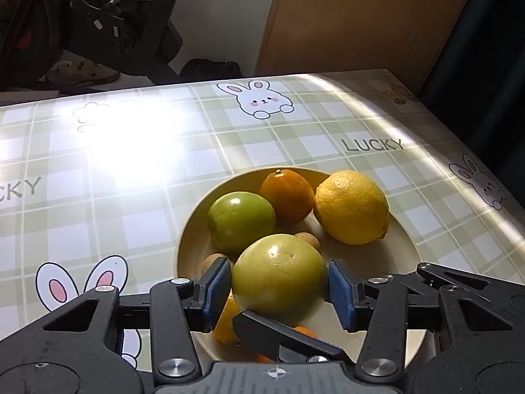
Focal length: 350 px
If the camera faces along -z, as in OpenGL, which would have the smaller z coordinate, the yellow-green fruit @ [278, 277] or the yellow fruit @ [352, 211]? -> the yellow fruit
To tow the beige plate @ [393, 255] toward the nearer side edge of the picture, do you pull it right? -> yes
